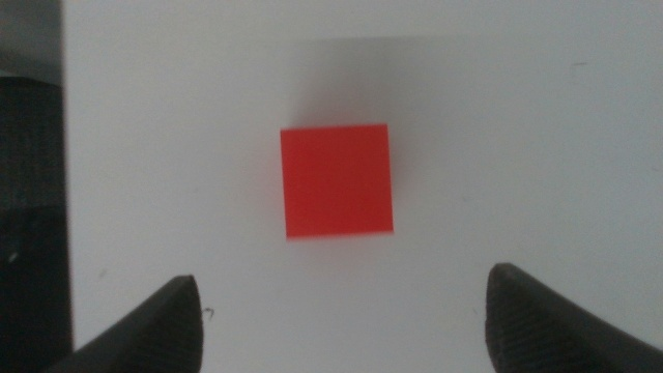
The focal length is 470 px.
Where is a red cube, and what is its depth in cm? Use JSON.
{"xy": [339, 180], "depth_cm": 20.7}
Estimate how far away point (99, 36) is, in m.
0.251
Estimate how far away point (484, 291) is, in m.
0.258
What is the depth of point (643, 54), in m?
0.260
